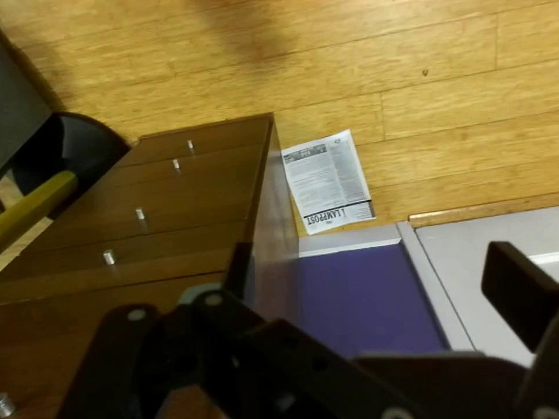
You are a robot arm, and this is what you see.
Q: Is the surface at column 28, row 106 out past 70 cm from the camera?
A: yes
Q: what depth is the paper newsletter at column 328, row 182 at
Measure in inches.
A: 49.2 in
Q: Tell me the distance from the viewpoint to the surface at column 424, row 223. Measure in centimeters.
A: 130.1 cm
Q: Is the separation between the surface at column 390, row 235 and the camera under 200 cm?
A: yes
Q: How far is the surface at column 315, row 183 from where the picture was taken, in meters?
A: 1.253 m
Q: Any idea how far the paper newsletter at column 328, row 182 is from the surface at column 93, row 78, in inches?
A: 27.5 in
